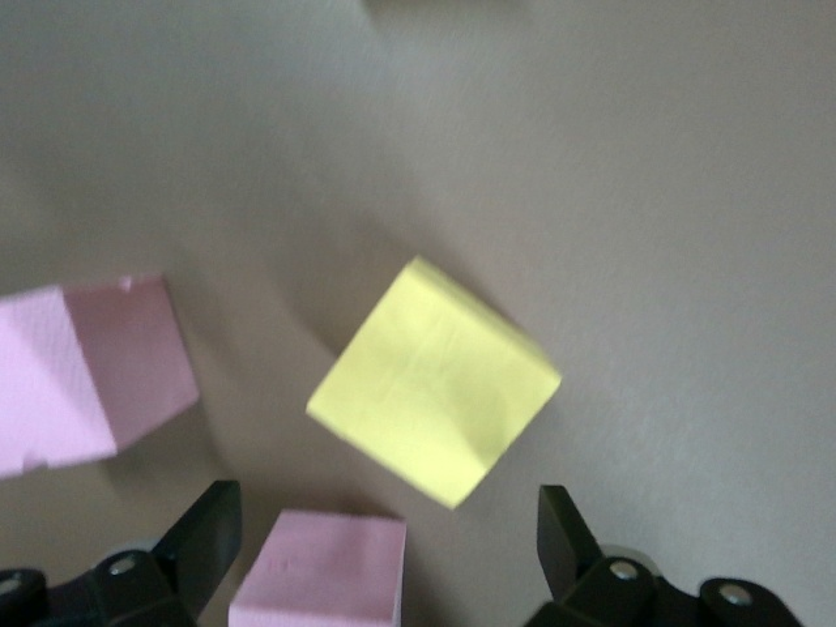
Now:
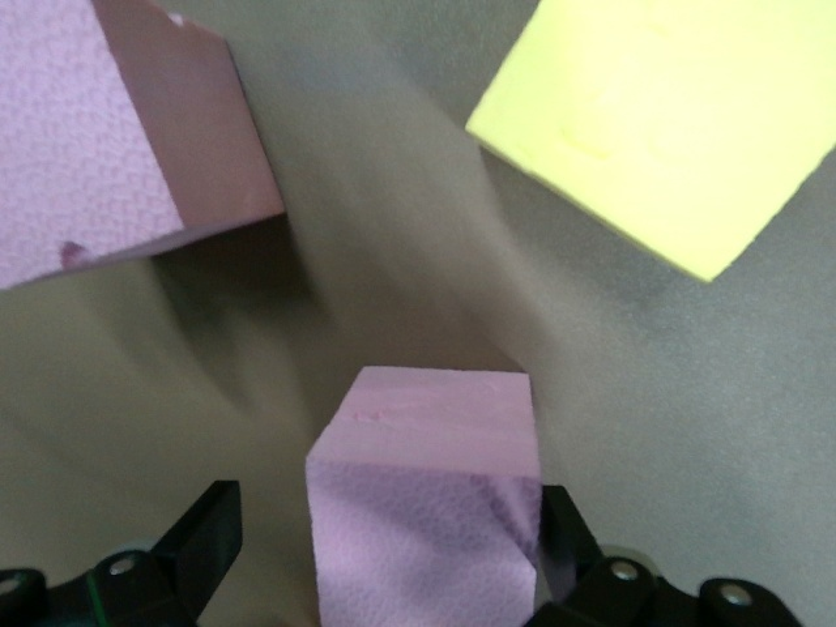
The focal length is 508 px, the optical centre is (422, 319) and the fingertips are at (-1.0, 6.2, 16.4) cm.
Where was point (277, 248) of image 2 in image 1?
[192, 422]
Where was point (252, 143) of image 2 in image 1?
[177, 351]
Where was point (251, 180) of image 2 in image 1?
[172, 386]
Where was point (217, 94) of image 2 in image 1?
[152, 327]
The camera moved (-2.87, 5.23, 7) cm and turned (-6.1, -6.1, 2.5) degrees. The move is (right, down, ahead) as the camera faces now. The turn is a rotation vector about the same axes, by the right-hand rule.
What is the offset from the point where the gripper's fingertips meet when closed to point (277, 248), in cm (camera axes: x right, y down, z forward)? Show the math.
Same point in image 1: (192, 422)
Lens distortion: small
Corrected for the turn = (192, 422) rotated by (6.1, 6.1, -2.5) degrees = (261, 372)
Parallax in y = 372 - 248 = 124 px
Pixels from centre = 372 - 319 = 53 px
Depth = (focal length · move down - pixels from centre · move ahead) / parallax = (508 · 5.23 - 53 · 7) / 124 = (2656.84 - 371) / 124 = 2285.84 / 124 = 18.4 cm
Right of the camera = (x - centre x) · depth / focal length = (277 - 422) · 18.4 / 508 = -5.3 cm
Down from the camera = (y - centre y) · depth / focal length = (248 - 319) · 18.4 / 508 = -2.6 cm
From the fingertips = (right, down, depth) - fingertips = (-5.3, -2.6, 18.4) - (-1.0, 6.2, 16.4) = (-4.3, -8.8, 2.0) cm
Between the fingers? no
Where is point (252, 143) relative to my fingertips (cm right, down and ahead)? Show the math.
Same point in image 1: (177, 351)
Lens distortion: small
Corrected for the turn = (177, 351) rotated by (6.1, 6.1, -2.5) degrees = (241, 306)
Parallax in y = 306 - 143 = 163 px
Pixels from centre = 306 - 319 = -13 px
Depth = (focal length · move down - pixels from centre · move ahead) / parallax = (508 · 5.23 - (-13) · 7) / 163 = (2656.84 - (-91)) / 163 = 2747.84 / 163 = 16.9 cm
Right of the camera = (x - centre x) · depth / focal length = (252 - 422) · 16.9 / 508 = -5.7 cm
Down from the camera = (y - centre y) · depth / focal length = (143 - 319) · 16.9 / 508 = -5.9 cm
From the fingertips = (right, down, depth) - fingertips = (-5.7, -5.9, 16.9) - (-1.0, 6.2, 16.4) = (-4.7, -12.1, 0.5) cm
Between the fingers? no
